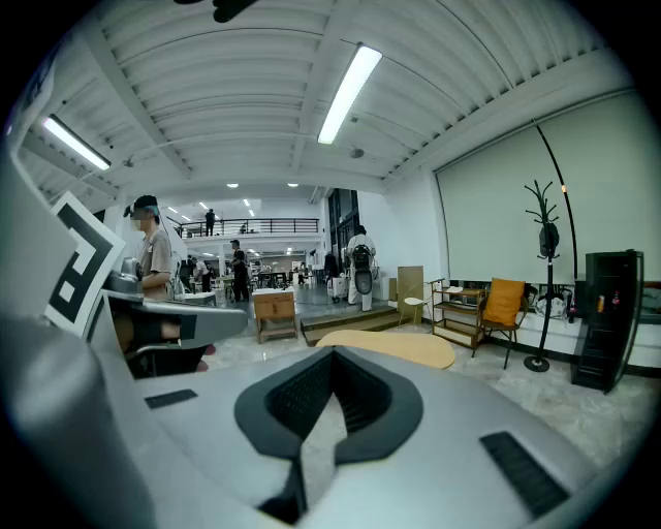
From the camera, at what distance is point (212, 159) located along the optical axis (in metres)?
1.789

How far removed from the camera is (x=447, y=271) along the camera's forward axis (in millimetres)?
2152

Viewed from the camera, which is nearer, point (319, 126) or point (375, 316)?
point (319, 126)

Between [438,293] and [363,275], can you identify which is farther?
[363,275]

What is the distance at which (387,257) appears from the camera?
3.314 metres

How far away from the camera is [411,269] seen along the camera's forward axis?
105.06 inches

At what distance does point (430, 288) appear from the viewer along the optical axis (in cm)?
229.3

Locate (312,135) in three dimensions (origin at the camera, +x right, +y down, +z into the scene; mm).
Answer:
(-253, -1618, 1570)

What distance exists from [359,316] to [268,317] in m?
1.493

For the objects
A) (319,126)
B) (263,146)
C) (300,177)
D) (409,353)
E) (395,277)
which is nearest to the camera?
(409,353)

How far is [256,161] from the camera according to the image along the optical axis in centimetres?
213.9

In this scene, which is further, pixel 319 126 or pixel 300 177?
pixel 300 177

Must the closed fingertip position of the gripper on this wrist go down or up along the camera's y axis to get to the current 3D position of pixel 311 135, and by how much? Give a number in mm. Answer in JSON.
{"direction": "up", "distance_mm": 1666}

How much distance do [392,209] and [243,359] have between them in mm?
3628

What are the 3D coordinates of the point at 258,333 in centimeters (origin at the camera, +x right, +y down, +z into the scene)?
(-109.0, 95.8, 207.1)

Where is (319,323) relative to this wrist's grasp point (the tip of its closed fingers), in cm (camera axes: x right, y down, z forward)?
(-20.5, 83.4, 228.2)

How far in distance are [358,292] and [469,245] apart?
2067mm

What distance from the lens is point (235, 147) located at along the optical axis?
1.707 metres

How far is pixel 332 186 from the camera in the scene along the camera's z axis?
288.7cm

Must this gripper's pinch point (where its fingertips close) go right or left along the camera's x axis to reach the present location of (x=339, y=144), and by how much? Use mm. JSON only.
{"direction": "right", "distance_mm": 100}

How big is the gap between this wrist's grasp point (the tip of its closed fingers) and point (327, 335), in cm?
133.8

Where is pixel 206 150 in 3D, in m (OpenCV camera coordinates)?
(-1.843, -1.708, 1.565)

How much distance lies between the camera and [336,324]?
8.081 ft

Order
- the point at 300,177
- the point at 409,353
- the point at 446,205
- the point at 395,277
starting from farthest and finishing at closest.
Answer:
the point at 395,277 → the point at 300,177 → the point at 446,205 → the point at 409,353

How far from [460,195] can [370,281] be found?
2045mm

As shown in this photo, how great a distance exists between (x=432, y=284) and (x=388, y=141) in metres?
2.229

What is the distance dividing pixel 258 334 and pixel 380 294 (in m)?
2.517
